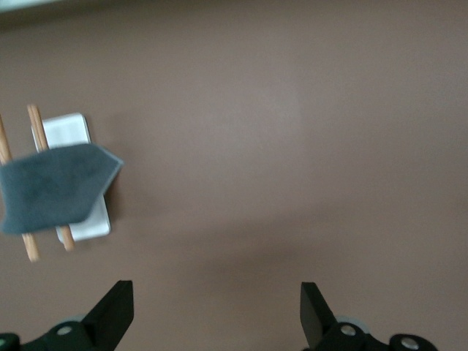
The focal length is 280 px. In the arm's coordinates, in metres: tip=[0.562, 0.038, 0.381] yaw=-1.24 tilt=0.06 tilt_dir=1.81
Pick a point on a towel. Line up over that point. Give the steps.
Towel: at (53, 188)
Going straight down, the gripper lands at: (242, 193)
Error right in the image ≈ -0.308 m
Error up in the image ≈ 0.027 m
Image right, in the arm's axes = (cos(yaw), sin(yaw)) = (cos(-1.24), sin(-1.24)) = (0.325, -0.946)
Image up, in the arm's axes = (-sin(yaw), cos(yaw)) = (0.946, 0.325)
Move = error right * image right + error up * image up = -0.308 * (0.325, -0.946) + 0.027 * (0.946, 0.325) = (-0.075, 0.300) m
Target = tip + move = (0.562, 0.038) + (-0.075, 0.300) = (0.487, 0.338) m
Distance to move = sqrt((-0.075)^2 + 0.300^2) = 0.309 m
Already lined up (within 0.02 m)? 0.309 >= 0.02, so no
